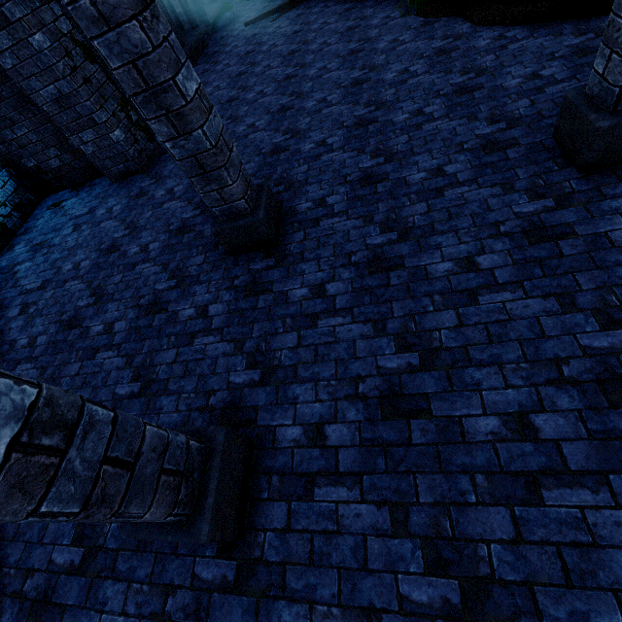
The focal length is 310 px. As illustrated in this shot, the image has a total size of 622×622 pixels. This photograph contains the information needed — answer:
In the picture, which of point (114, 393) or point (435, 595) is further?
point (114, 393)

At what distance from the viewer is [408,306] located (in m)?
2.95

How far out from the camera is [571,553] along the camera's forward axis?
5.81ft

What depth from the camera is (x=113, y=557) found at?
8.48ft

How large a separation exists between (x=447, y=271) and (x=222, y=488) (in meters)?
2.68

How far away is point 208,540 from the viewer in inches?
79.1

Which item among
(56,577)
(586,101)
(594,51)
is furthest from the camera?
(594,51)

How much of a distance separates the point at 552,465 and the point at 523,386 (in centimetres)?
52

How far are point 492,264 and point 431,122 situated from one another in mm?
2690

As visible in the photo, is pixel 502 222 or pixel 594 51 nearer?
pixel 502 222

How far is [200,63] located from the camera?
33.5ft

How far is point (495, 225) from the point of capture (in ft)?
10.3

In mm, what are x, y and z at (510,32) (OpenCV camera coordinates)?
(3226, -4498, 5023)

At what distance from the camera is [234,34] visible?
10859 mm

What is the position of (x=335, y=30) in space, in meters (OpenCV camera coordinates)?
(0.62, -6.98, 7.74)

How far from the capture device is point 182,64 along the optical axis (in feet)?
8.92

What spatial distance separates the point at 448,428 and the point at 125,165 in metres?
7.74

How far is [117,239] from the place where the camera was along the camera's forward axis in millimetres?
5543

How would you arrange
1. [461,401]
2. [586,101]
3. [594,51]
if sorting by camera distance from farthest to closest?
[594,51] > [586,101] > [461,401]

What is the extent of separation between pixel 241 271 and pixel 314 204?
53.6 inches

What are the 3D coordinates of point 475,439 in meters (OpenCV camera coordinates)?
(1.17, 0.92, 2.21)

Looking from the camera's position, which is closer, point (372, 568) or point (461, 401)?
point (372, 568)

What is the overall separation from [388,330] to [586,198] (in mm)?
2283
